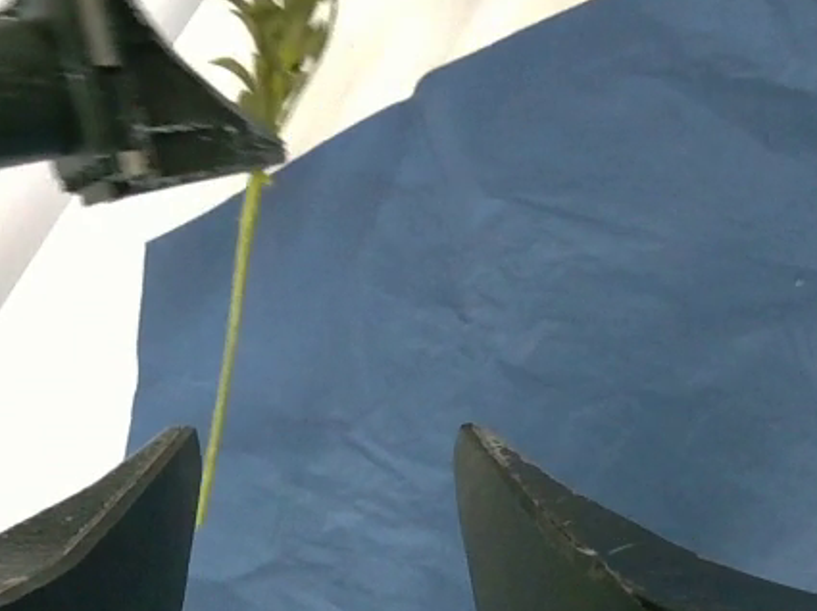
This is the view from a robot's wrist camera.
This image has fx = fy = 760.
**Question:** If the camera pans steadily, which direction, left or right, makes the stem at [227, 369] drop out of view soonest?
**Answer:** right

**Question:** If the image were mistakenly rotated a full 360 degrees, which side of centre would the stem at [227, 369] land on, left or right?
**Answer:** left

